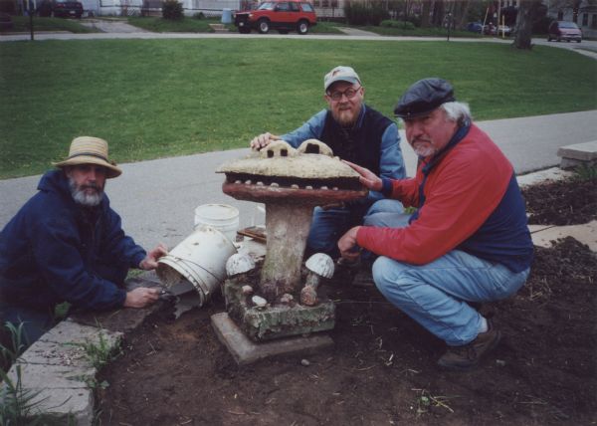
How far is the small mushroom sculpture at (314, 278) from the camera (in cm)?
289.8
